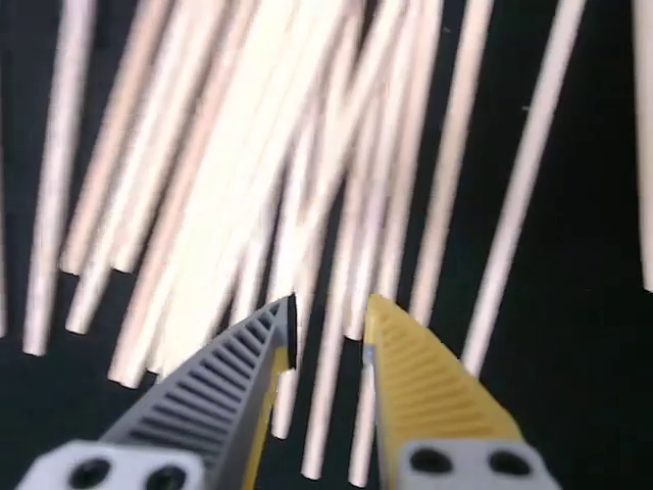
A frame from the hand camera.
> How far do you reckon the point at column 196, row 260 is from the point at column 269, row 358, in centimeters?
It comes to 7.1 cm.
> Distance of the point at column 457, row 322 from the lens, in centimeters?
About 18.0 cm from the camera.
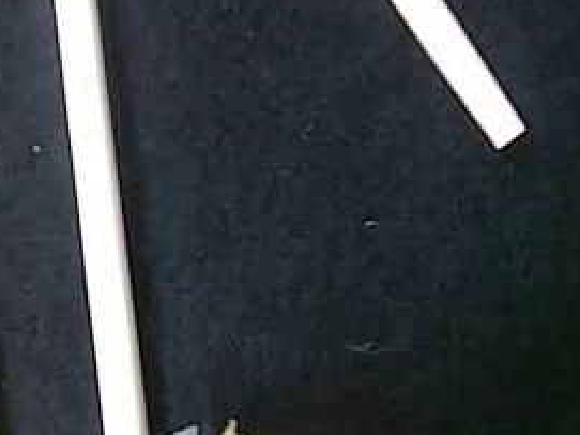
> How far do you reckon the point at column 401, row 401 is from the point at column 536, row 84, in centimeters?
It comes to 4.9 cm.
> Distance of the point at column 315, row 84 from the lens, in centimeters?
About 14.5 cm from the camera.
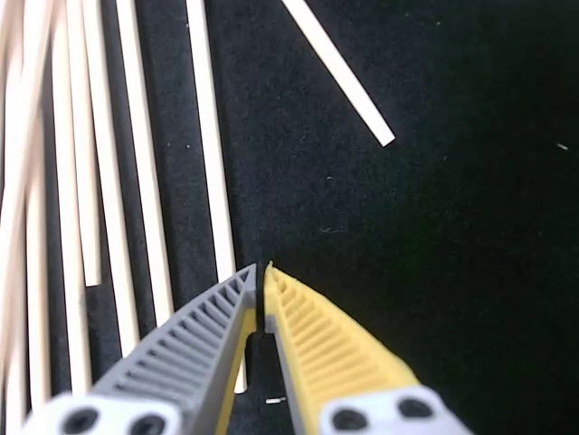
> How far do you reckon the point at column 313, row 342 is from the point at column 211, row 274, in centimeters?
It comes to 5.8 cm.
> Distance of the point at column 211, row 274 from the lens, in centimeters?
About 14.4 cm from the camera.
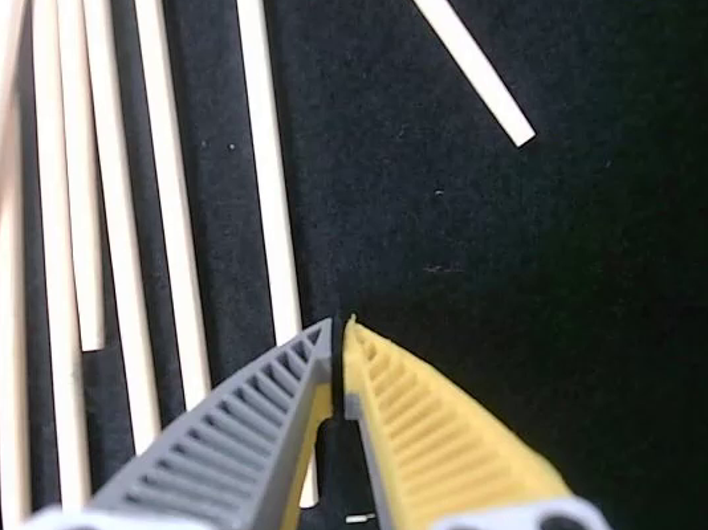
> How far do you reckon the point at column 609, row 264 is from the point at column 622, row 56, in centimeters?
It comes to 4.8 cm.
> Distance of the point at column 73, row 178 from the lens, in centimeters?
About 14.8 cm from the camera.
